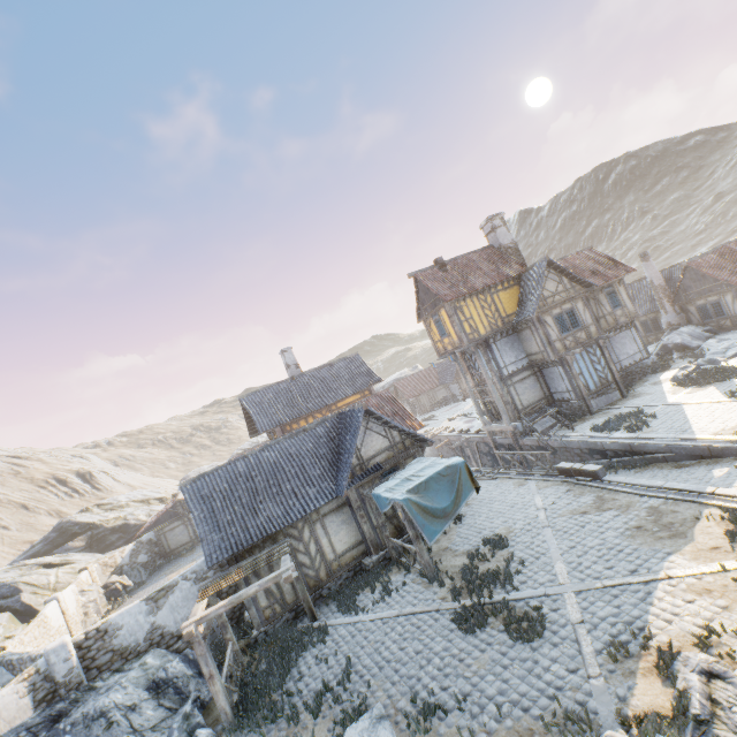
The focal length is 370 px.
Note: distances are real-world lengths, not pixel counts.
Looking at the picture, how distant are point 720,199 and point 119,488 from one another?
129m

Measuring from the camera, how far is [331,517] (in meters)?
15.5

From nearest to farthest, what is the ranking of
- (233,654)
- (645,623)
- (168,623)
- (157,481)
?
1. (645,623)
2. (233,654)
3. (168,623)
4. (157,481)

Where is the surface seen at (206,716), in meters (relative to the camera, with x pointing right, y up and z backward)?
(-4.79, -10.30, -10.90)

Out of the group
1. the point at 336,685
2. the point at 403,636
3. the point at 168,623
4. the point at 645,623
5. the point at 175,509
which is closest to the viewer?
the point at 645,623

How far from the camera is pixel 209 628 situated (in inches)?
401

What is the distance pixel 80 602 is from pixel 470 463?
2887 cm

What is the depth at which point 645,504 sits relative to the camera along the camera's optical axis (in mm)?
11867

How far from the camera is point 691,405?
17672 millimetres

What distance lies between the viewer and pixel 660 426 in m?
16.9

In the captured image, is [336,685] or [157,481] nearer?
[336,685]

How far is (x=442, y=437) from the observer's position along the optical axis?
3456 centimetres

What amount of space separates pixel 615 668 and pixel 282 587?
11.0m

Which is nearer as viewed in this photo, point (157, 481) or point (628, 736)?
point (628, 736)

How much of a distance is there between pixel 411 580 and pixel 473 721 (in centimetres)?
589

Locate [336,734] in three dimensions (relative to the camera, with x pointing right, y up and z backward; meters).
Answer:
(-0.71, -8.19, -8.25)

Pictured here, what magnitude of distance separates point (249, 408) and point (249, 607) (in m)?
14.3

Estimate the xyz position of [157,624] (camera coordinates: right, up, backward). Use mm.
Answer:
(-8270, -10028, -14422)

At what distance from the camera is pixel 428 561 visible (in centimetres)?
1284

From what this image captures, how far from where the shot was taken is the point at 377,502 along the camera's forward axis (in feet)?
47.5

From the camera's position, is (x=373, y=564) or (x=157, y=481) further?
(x=157, y=481)

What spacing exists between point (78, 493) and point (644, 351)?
8066cm

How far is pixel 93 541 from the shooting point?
39125 millimetres
